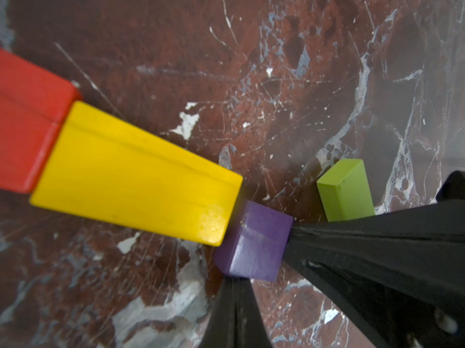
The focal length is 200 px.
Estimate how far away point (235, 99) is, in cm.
9.3
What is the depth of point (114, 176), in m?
0.06
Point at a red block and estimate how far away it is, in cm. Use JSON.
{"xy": [4, 111], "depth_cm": 4.7}
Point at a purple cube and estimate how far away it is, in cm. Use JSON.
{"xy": [253, 240], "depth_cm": 8.5}
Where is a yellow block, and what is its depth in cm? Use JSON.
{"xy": [134, 180], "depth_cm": 6.2}
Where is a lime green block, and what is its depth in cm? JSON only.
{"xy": [343, 192], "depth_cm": 11.6}
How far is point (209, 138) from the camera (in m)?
0.09
